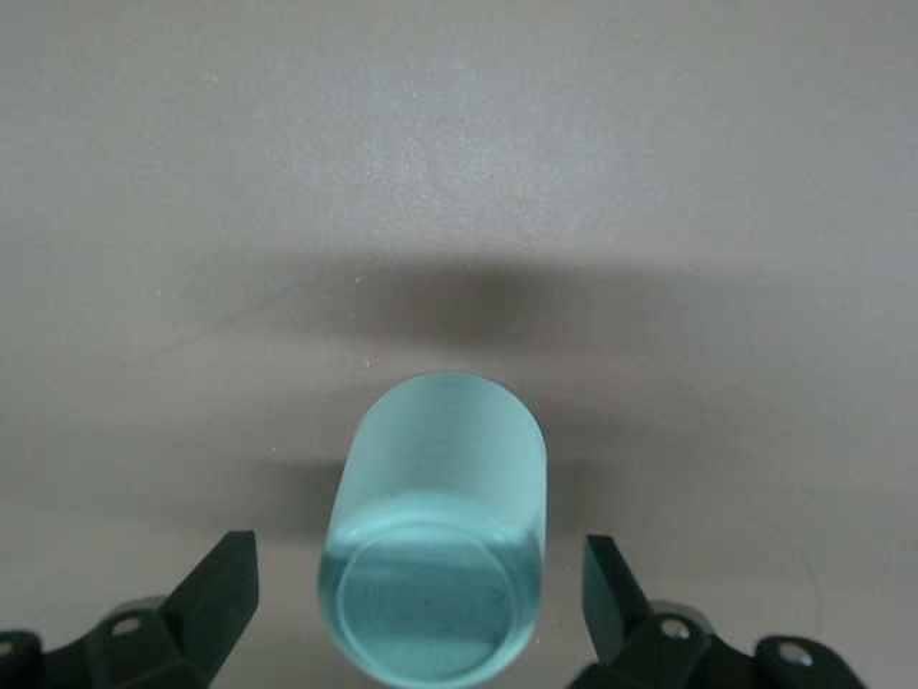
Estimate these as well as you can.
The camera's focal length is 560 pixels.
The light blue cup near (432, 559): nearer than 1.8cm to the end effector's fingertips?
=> no
